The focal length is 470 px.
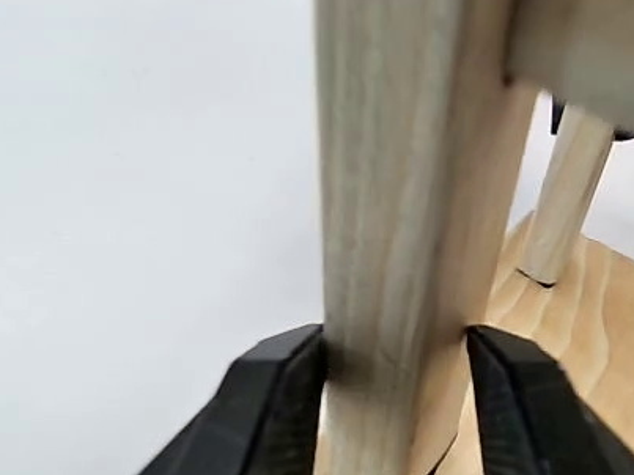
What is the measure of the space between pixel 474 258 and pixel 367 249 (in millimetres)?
20

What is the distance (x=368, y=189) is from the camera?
2.80 inches

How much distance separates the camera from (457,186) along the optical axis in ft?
0.219

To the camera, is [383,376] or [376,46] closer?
[376,46]

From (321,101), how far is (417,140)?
16 mm

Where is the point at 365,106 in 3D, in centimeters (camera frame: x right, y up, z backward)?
(0.7, 1.7, -6.6)

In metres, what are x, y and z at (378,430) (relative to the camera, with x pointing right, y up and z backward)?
(0.012, -0.040, -0.094)

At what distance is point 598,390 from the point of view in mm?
176

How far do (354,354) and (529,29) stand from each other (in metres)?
0.060

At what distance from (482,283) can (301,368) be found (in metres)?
0.040

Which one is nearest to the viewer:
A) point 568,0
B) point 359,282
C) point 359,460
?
point 568,0

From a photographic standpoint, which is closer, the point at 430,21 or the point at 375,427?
the point at 430,21

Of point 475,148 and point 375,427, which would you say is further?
point 375,427

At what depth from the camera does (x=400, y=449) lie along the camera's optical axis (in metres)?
0.093

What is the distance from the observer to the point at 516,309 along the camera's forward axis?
0.675 feet

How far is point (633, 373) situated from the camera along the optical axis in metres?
0.188

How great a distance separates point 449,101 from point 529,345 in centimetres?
4.5

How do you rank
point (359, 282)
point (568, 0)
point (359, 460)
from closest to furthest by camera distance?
point (568, 0) → point (359, 282) → point (359, 460)

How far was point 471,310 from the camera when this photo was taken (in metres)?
0.091

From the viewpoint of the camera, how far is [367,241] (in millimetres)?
76

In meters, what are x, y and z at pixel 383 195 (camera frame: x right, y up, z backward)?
(0.010, 0.006, -0.070)

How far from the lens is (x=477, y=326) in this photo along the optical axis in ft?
0.290

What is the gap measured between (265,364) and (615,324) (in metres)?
0.205
